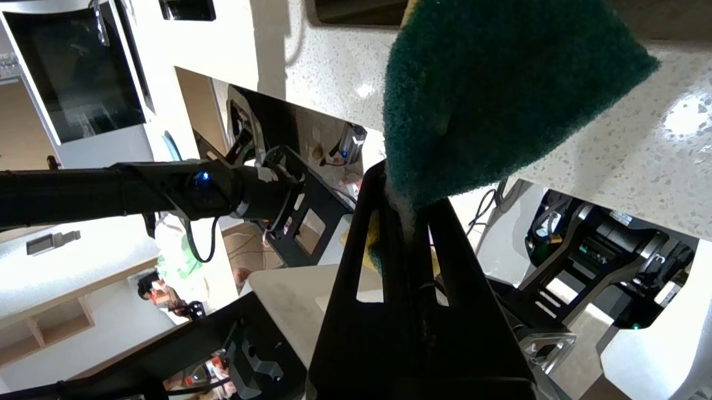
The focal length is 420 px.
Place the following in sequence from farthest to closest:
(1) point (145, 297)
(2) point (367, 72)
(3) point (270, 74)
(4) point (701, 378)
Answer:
(1) point (145, 297) > (4) point (701, 378) > (3) point (270, 74) > (2) point (367, 72)

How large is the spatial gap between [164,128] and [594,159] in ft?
4.42

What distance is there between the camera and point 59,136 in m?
1.25

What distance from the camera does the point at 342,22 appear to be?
480 mm

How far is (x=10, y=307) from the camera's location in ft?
8.78

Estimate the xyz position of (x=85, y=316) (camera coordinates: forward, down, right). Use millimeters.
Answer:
(4548, 1250, -2921)

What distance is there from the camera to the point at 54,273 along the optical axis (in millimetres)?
2844

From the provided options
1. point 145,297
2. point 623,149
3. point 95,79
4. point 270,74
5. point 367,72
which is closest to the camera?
point 623,149

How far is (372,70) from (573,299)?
0.73 m

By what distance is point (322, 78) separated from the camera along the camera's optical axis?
49.0cm

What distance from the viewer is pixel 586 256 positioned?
0.96 m

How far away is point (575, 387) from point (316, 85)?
1.11 metres

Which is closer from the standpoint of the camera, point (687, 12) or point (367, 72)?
point (687, 12)

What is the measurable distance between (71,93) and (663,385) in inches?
67.31

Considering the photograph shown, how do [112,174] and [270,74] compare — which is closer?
[112,174]

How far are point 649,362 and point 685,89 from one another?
3.211 feet

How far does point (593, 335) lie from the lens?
109.1 cm

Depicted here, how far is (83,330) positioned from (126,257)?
213.7cm

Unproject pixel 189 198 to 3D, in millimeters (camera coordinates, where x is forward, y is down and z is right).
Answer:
(570, -3, -226)

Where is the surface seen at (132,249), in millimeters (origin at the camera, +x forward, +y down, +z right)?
(3083, 359, -1643)

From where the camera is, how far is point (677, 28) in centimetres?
24.3

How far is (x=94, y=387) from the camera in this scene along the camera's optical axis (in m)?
0.29

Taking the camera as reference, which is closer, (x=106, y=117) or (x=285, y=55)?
(x=285, y=55)
